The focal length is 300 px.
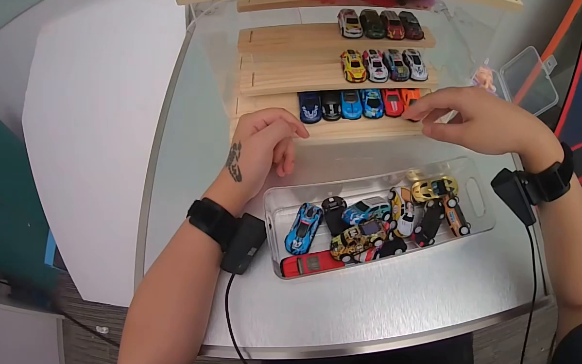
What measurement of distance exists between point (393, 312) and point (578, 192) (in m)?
0.256

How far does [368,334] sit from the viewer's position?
0.313 metres

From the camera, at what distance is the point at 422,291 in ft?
1.079

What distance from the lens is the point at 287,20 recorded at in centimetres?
52.0

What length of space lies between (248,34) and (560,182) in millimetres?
439

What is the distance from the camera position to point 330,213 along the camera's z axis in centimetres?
35.9

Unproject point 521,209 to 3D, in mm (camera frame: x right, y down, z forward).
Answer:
(251, 33, 256)

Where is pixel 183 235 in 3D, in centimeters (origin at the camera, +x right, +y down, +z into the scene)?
(-12.0, 5.9, 31.3)

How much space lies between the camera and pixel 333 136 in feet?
1.387

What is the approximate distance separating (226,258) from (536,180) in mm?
349

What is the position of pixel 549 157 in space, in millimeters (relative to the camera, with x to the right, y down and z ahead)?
(249, -21, 208)

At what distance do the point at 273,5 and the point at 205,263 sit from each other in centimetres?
35.4

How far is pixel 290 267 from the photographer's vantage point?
33.3 centimetres

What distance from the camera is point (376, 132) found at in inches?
16.65

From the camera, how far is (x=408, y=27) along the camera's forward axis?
370mm

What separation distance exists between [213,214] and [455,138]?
0.903 ft

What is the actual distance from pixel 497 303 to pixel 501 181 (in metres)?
0.180

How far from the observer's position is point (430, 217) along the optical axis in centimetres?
34.2
